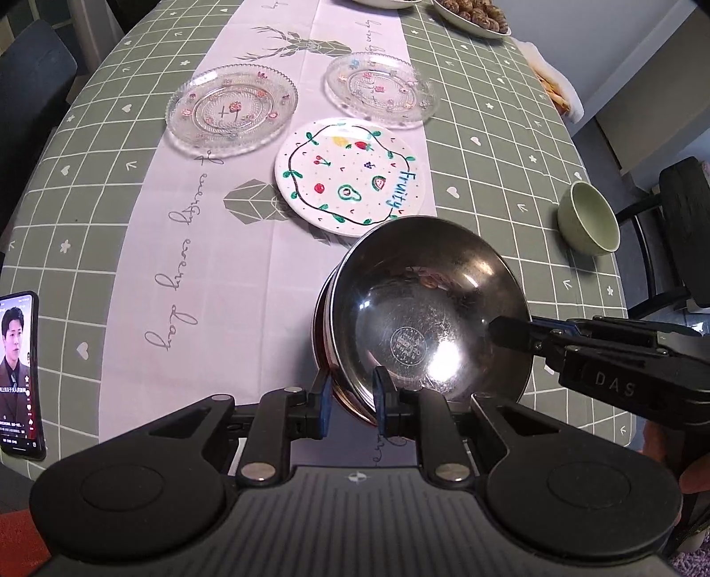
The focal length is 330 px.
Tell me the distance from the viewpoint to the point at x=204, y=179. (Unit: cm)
about 28.3 centimetres
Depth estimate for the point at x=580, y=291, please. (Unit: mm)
about 345 millimetres
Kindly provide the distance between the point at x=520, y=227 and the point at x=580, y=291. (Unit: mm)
about 115 millimetres
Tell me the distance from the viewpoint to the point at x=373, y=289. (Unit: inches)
about 8.1 inches
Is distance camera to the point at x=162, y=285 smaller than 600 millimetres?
yes
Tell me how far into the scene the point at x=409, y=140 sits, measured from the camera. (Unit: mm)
about 352 millimetres
